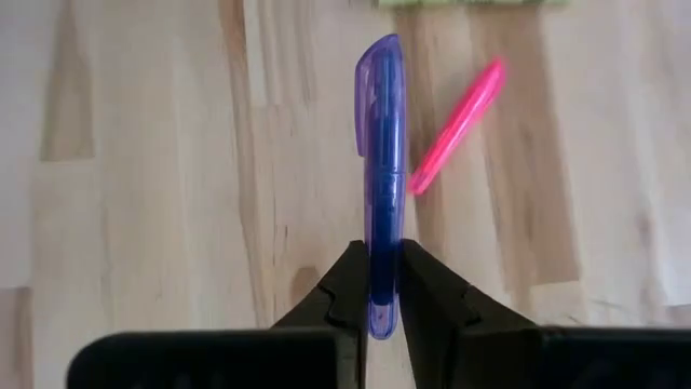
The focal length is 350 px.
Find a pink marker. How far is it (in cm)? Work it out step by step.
Position in the image: (459, 122)
Opposite edges: (411, 192), (503, 62)
Size in pixels = sqrt((503 - 411)^2 + (192 - 62)^2) = 159 px
Real size ≈ 9.1 cm
Distance = focal length * real size / size in pixels = 350 * 9.1 / 159 = 20.0 cm
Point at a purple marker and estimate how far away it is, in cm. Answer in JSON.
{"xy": [382, 141], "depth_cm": 9.2}
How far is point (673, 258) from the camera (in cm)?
19.3
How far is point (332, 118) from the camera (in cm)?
20.3
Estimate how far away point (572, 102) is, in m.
0.201
